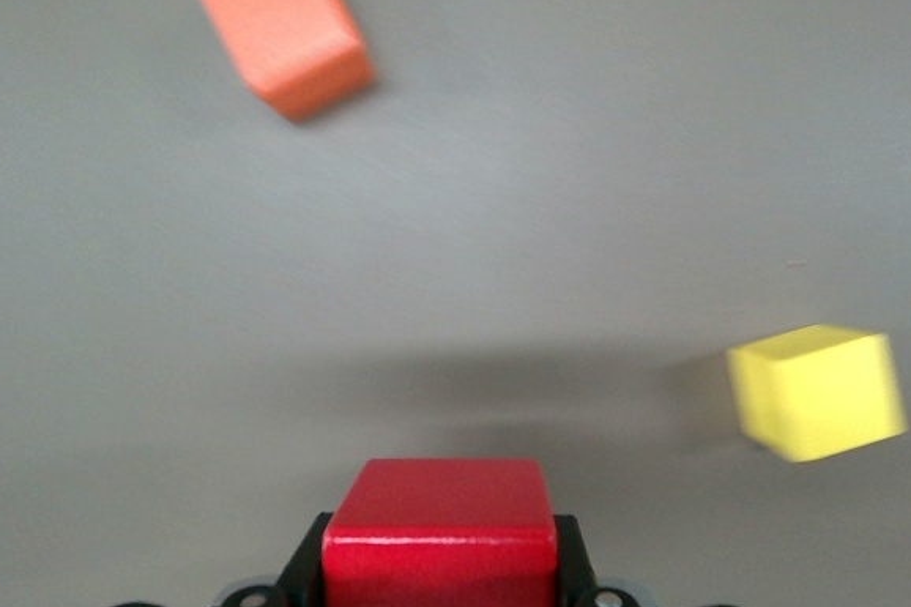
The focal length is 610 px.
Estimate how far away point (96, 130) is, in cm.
28.5
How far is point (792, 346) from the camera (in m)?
0.290
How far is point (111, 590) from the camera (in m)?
0.309
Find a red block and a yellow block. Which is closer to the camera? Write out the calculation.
Red block: pixel (440, 562), depth ≈ 12.7 cm
Yellow block: pixel (817, 393), depth ≈ 27.1 cm
Comparison: 12.7 < 27.1
Closer: red block
